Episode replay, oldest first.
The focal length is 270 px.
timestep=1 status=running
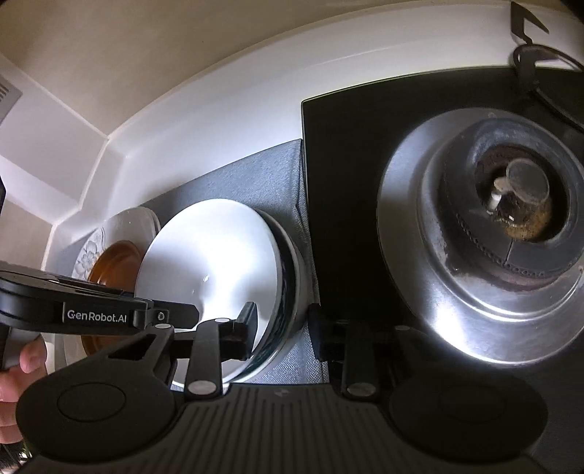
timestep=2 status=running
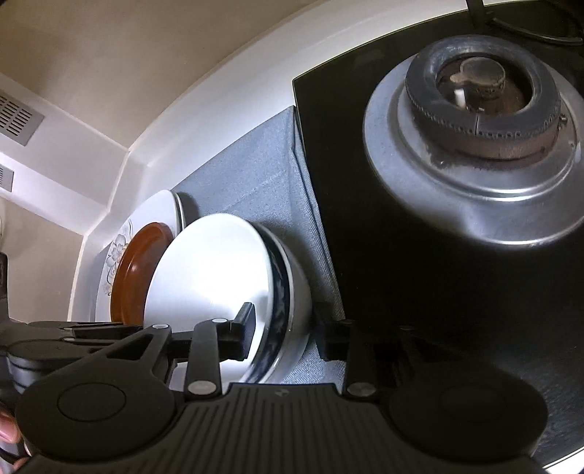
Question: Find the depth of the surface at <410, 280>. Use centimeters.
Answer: 14.5

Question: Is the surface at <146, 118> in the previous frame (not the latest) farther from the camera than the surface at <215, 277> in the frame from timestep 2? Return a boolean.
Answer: true

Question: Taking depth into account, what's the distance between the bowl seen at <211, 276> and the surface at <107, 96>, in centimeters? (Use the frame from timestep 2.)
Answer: 40.7

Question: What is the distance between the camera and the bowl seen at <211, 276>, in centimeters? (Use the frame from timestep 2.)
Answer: 18.5

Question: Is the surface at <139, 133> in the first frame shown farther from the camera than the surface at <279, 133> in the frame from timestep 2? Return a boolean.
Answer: true

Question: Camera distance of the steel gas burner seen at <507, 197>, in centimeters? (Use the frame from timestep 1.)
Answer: 11.7

